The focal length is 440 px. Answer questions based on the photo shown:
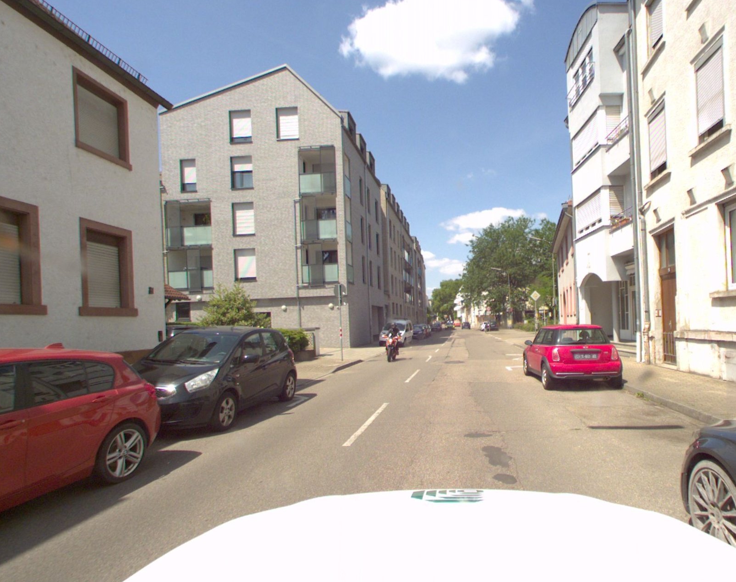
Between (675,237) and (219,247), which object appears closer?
(675,237)

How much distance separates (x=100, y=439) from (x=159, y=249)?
7.61 metres

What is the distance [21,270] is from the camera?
8.61m

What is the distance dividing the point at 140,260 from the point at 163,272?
0.69 meters

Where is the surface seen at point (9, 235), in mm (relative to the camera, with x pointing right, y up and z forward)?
(-5775, 863, 8543)

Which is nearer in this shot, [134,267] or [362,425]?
[362,425]

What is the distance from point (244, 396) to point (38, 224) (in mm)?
4587

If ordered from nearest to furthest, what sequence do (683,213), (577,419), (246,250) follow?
(577,419)
(683,213)
(246,250)

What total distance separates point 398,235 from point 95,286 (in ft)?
148

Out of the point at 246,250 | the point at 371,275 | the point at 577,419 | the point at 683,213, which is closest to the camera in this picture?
the point at 577,419

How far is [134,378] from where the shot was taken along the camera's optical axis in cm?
554

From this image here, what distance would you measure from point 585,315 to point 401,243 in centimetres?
3849

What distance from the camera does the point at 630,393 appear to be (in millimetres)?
8141

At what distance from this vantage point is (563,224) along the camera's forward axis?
931 inches

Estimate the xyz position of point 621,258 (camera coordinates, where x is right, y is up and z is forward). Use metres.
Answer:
(8.71, 1.14, 14.12)

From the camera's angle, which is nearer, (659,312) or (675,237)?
(675,237)

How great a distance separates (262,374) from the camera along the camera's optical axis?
8.66 m

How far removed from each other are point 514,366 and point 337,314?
16017mm

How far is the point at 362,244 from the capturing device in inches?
1309

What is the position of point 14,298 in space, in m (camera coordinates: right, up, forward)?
(-5.70, -0.16, 8.46)

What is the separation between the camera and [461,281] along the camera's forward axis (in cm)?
6862

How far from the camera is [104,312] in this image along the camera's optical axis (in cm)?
996

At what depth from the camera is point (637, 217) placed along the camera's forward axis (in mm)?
12261
